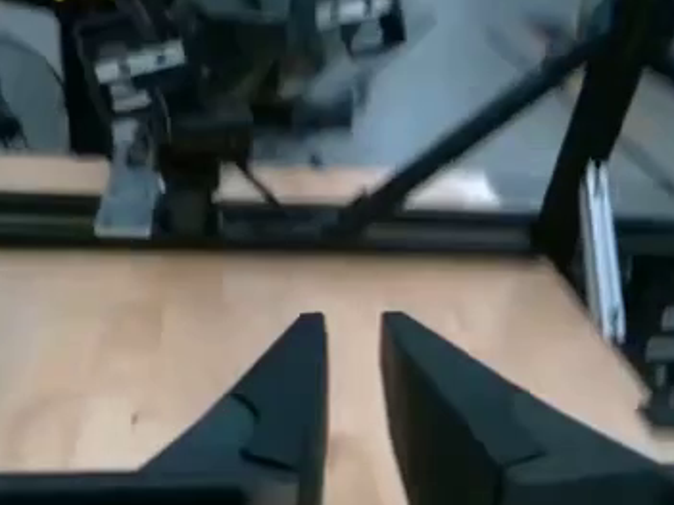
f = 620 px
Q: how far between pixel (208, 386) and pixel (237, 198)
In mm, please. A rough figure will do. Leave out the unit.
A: 236
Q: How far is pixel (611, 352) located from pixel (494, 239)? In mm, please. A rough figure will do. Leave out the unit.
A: 155
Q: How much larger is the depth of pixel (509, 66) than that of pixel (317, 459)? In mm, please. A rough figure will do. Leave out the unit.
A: 3547
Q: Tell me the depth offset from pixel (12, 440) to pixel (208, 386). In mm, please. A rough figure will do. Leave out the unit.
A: 58
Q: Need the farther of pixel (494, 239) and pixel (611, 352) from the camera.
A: pixel (494, 239)
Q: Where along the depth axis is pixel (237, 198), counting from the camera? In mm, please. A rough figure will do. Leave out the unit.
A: 622
